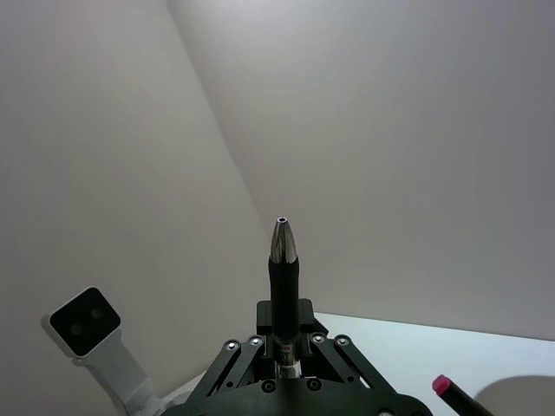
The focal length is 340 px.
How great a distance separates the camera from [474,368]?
0.470 meters

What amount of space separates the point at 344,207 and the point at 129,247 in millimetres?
438

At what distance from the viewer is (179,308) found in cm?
75.6

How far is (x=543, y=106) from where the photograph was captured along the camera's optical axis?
0.354 metres

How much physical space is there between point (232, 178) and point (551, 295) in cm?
66.7

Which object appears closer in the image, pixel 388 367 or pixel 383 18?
pixel 383 18

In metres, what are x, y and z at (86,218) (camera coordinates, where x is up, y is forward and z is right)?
(-0.020, 0.642, -0.358)

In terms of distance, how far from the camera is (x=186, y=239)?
0.779m

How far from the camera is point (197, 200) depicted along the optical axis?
80.5 cm

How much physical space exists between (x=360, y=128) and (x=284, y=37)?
0.704 ft

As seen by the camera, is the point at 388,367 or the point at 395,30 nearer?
the point at 395,30

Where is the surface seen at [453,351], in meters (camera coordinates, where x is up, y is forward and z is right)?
(-0.221, 0.522, 0.275)

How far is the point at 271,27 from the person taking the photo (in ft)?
1.988

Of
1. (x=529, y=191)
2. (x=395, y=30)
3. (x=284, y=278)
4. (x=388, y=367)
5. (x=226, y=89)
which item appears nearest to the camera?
(x=284, y=278)

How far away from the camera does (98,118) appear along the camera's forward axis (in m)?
0.671

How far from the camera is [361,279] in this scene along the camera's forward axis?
69.6 cm

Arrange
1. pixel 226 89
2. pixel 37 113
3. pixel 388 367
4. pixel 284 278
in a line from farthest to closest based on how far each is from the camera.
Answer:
pixel 226 89 → pixel 37 113 → pixel 388 367 → pixel 284 278

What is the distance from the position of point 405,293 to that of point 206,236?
453 mm

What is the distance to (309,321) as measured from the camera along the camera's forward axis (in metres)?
0.147

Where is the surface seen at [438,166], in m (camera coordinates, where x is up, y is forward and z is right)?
(0.058, 0.473, 0.227)

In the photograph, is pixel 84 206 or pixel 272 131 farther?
pixel 272 131

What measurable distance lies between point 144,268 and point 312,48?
1.753ft

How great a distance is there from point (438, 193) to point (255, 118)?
422 mm
